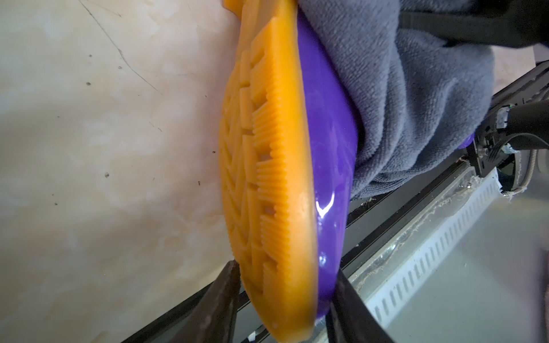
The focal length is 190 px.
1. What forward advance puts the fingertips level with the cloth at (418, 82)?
Around 1.4 inches forward.
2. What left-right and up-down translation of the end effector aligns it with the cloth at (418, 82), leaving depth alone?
Just 2.7 inches right and 3.1 inches up.
